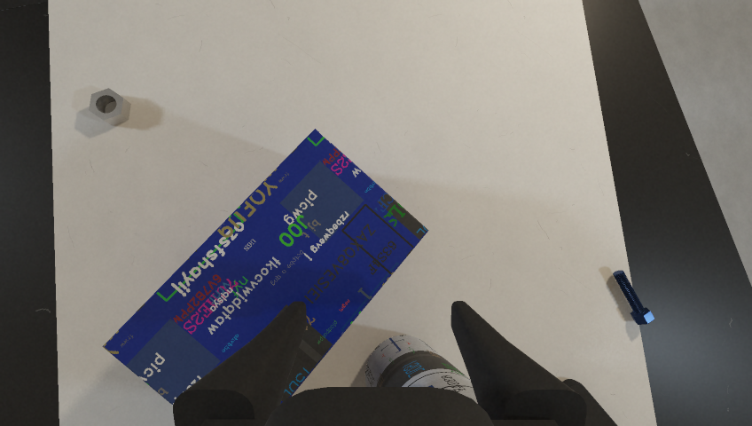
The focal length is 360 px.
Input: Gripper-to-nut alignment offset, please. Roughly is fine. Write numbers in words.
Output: eighteen centimetres to the left and ten centimetres up
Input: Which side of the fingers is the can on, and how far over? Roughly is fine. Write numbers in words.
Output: two centimetres to the right
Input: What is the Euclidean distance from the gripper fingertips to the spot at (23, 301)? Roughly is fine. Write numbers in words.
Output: twenty-three centimetres
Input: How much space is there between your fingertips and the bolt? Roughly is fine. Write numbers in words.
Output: twenty-three centimetres
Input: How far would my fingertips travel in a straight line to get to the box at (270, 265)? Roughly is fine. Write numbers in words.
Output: six centimetres
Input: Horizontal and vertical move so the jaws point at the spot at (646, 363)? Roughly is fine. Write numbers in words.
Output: twenty-one centimetres to the right and ten centimetres down
